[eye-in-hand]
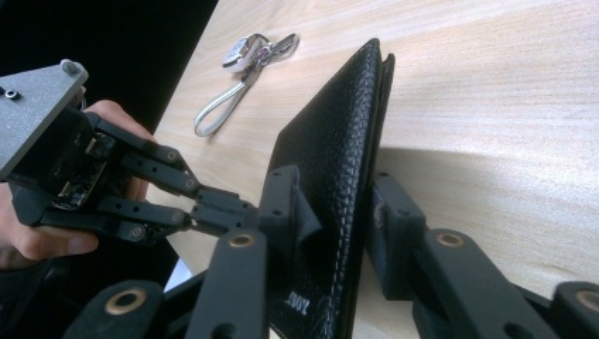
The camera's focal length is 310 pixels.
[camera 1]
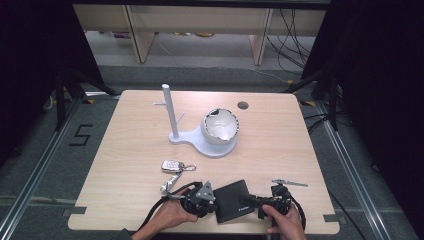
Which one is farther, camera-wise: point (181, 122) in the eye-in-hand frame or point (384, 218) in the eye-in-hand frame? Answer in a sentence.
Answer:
Point (181, 122) in the eye-in-hand frame is the more distant one.
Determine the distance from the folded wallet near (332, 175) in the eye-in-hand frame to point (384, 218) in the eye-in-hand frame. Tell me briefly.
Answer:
Around 2.2 cm, point to point.
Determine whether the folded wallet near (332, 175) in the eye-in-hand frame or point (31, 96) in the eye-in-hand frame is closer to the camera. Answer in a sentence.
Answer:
The folded wallet near (332, 175) in the eye-in-hand frame is in front.
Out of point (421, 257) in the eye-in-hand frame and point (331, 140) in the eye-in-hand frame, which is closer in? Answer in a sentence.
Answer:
That would be point (421, 257) in the eye-in-hand frame.
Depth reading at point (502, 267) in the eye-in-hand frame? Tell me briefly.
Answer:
Somewhere near 10.2 cm.
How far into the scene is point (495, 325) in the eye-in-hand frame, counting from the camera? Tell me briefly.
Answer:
About 4.6 cm.
